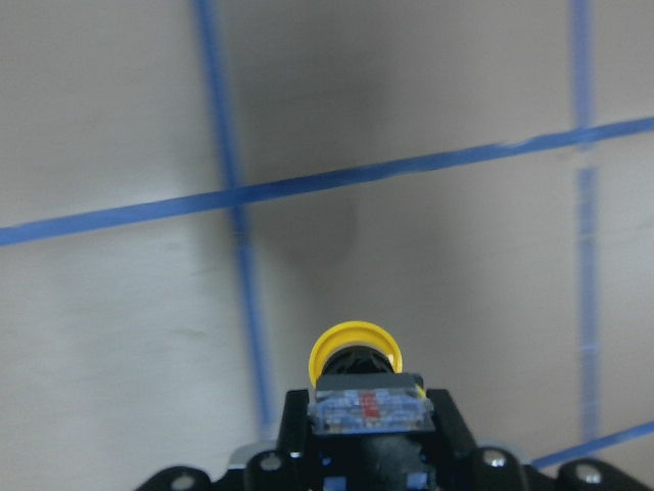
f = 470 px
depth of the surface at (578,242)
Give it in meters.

Approx. 0.311 meters.

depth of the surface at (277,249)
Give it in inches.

Approx. 10.8 inches.

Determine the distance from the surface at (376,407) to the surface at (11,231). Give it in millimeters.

Approx. 219 millimeters.

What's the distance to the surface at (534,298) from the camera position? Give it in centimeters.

Approx. 31.1 centimeters.

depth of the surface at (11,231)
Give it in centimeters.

Approx. 24.7 centimeters.

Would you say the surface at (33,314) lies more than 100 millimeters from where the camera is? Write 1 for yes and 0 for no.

1

